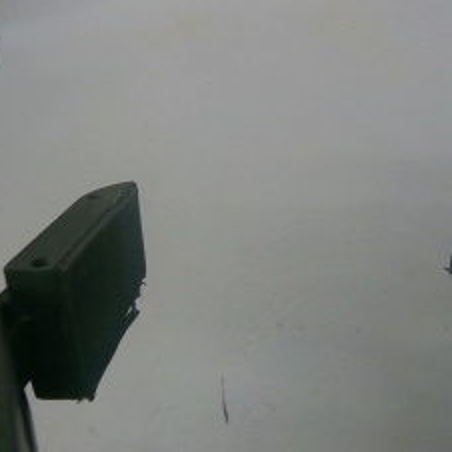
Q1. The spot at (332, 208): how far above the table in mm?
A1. Its height is 0 mm.

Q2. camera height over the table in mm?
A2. The camera is at 154 mm.

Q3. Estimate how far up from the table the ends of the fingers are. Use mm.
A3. The drop is 58 mm.

